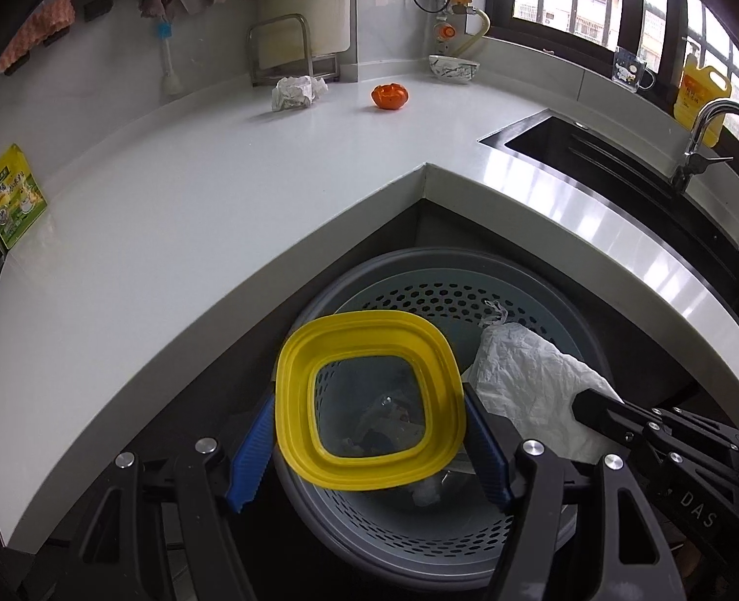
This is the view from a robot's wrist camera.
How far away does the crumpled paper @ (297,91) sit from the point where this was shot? 316 mm
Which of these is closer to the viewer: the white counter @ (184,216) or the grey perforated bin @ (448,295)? the white counter
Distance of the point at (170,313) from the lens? 136 mm
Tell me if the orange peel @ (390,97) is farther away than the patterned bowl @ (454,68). no
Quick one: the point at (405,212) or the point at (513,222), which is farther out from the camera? the point at (405,212)
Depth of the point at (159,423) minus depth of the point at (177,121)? -281 mm
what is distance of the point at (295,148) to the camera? 257 mm
